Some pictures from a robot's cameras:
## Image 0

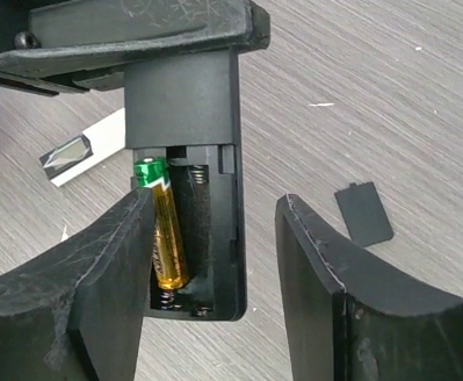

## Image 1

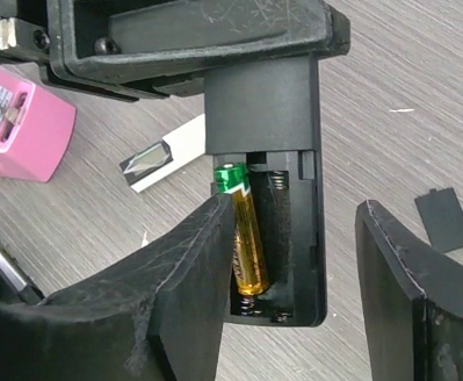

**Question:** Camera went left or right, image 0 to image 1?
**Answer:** Left.

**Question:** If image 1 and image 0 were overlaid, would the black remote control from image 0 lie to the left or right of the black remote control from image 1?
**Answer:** Left.

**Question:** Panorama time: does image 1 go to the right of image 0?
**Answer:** No.

